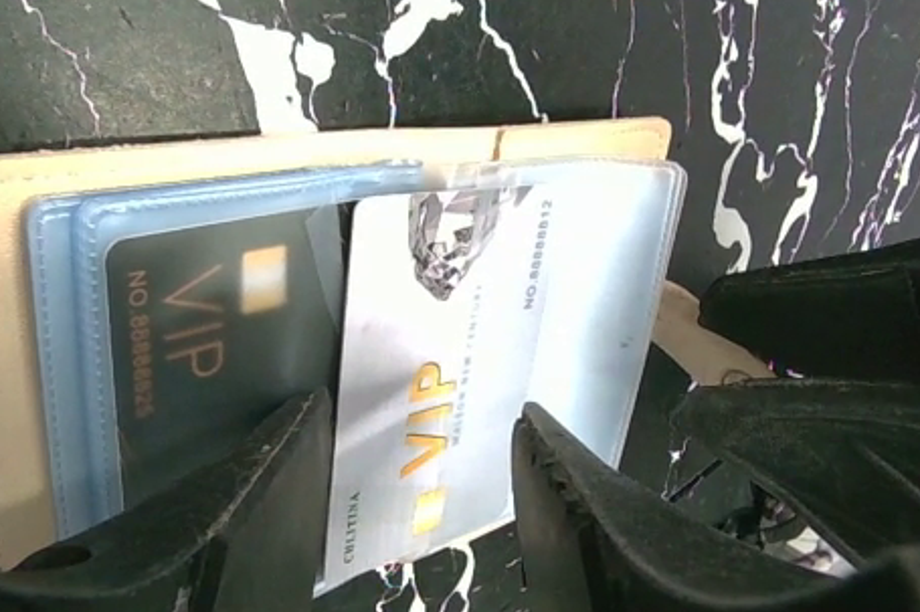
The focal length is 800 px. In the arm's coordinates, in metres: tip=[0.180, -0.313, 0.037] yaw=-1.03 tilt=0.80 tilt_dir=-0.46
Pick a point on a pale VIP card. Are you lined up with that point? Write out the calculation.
Pale VIP card: pixel (447, 281)
Where the gripper would land, going straight down: (376, 392)
Gap right in the picture: about 0.017 m
Gap up in the picture: about 0.019 m
Picture right, in the arm's axes = (cos(yaw), sin(yaw)) = (cos(-1.03), sin(-1.03)) = (0.515, -0.857)
Picture up, in the arm's axes = (-sin(yaw), cos(yaw)) = (0.857, 0.515)
Move = gap right * picture right + gap up * picture up = 0.017 * (0.515, -0.857) + 0.019 * (0.857, 0.515) = (0.025, -0.005) m
New position = tip + move = (0.180, -0.313) + (0.025, -0.005) = (0.205, -0.318) m
Distance to move = sqrt(0.025^2 + (-0.005)^2) = 0.025 m
Lined up (within 0.02 m)? 0.025 >= 0.02, so no
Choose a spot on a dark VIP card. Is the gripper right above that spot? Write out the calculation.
Dark VIP card: pixel (223, 312)
Where the gripper would land, going straight down: (376, 392)
Gap right in the picture: about -0.030 m
Gap up in the picture: about 0.026 m
Picture right, in the arm's axes = (cos(yaw), sin(yaw)) = (cos(-1.03), sin(-1.03)) = (0.515, -0.857)
Picture up, in the arm's axes = (-sin(yaw), cos(yaw)) = (0.857, 0.515)
Move = gap right * picture right + gap up * picture up = -0.030 * (0.515, -0.857) + 0.026 * (0.857, 0.515) = (0.007, 0.039) m
New position = tip + move = (0.180, -0.313) + (0.007, 0.039) = (0.187, -0.274) m
Distance to move = sqrt(0.007^2 + 0.039^2) = 0.040 m
Lined up (within 0.02 m)? 0.040 >= 0.02, so no
